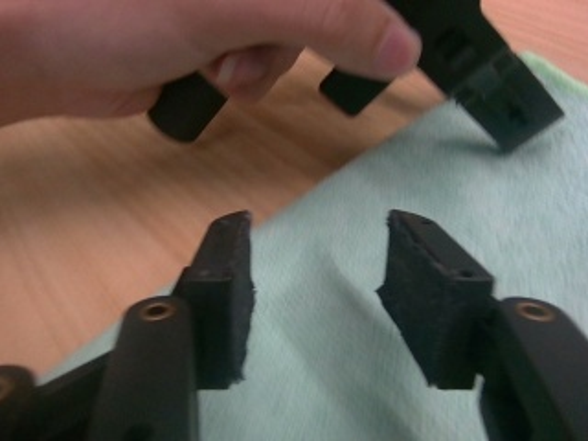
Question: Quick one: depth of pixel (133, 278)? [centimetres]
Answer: 14.8 centimetres

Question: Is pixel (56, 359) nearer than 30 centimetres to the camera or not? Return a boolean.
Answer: true

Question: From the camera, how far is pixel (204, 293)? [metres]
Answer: 0.071 metres

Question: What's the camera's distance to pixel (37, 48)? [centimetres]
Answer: 11.2 centimetres

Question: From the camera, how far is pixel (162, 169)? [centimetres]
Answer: 18.0 centimetres

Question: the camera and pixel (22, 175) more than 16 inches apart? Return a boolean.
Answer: false

